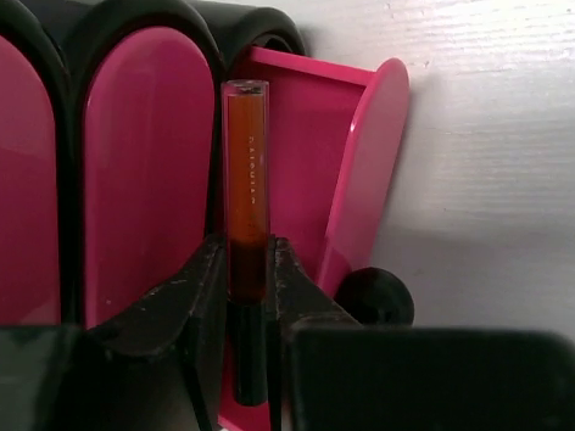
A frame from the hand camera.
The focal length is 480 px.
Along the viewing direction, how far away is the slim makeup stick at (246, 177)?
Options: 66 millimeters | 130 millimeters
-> 130 millimeters
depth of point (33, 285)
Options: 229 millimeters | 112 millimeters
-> 112 millimeters
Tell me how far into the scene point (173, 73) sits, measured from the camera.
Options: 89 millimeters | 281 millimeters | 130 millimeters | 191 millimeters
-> 130 millimeters
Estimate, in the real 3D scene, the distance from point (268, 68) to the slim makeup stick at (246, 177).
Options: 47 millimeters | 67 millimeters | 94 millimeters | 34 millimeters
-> 67 millimeters
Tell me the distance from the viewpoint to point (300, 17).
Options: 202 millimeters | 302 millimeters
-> 202 millimeters
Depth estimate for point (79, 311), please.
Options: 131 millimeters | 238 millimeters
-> 131 millimeters
